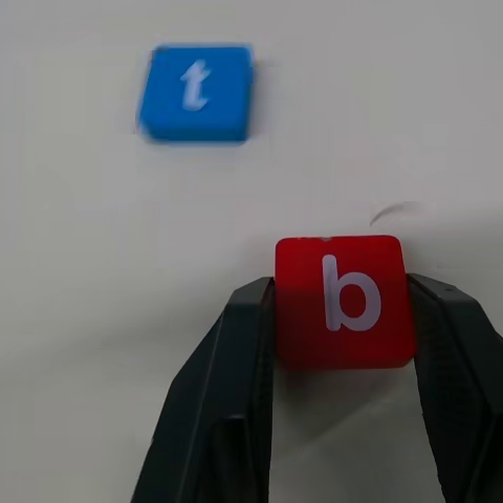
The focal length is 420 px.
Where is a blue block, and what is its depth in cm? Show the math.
Position in the image: (196, 99)
Opposite edges: (144, 93), (249, 93)
Apparent size = 249 − 144 = 105 px
Physical size ≈ 3.3 cm
Depth = focal length × physical size / apparent size = 420 × 3.3 / 105 = 13.2 cm
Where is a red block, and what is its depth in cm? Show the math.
Position in the image: (343, 314)
Opposite edges: (343, 237), (346, 368)
Apparent size = √((346 − 343)² + (368 − 237)²) = 131 px
Physical size ≈ 3.0 cm
Depth = focal length × physical size / apparent size = 420 × 3.0 / 131 = 9.6 cm
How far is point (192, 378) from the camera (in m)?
0.066
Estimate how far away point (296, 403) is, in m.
0.105
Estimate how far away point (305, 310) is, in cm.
9.2
